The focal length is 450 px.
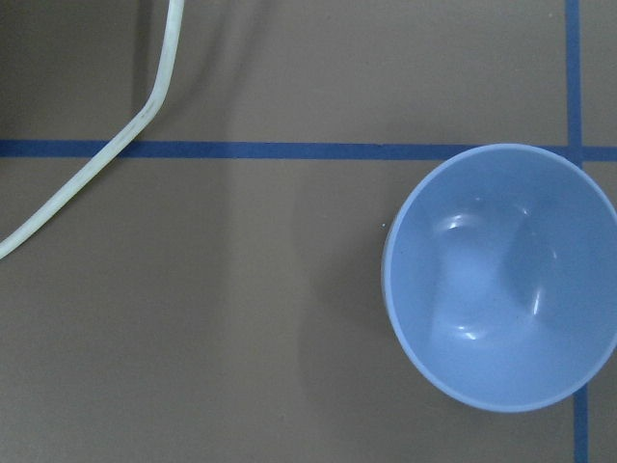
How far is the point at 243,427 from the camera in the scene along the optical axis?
0.265 metres

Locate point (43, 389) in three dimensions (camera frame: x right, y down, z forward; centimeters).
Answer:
(-14.9, 8.8, 25.2)

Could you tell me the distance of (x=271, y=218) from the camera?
26.8cm

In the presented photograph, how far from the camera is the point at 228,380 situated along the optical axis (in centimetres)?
26.4

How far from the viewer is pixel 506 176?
0.251 metres

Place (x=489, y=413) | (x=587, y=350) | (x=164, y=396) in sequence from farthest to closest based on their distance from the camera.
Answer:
(x=489, y=413) > (x=164, y=396) > (x=587, y=350)

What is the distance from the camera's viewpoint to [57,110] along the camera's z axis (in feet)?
0.832

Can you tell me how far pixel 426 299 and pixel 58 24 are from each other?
26.8 centimetres

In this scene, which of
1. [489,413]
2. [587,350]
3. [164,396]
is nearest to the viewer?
[587,350]

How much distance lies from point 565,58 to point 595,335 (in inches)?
6.96

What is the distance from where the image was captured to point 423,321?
0.875ft

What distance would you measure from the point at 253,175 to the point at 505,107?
166 mm

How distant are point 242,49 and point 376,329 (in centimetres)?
18.7

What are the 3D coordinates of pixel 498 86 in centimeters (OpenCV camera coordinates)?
(12.1, -9.4, 28.5)

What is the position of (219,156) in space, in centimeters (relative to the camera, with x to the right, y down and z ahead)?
(-5.3, -4.5, 26.4)

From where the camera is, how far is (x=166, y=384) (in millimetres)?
260

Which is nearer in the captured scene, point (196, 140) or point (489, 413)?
point (196, 140)

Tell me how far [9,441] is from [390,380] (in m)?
0.222

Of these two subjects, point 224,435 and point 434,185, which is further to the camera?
point 224,435

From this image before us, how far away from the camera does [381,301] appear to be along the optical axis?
0.905 ft

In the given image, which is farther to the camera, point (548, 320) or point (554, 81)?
point (554, 81)

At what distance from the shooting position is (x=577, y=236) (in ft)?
0.831

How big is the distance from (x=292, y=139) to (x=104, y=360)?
168mm
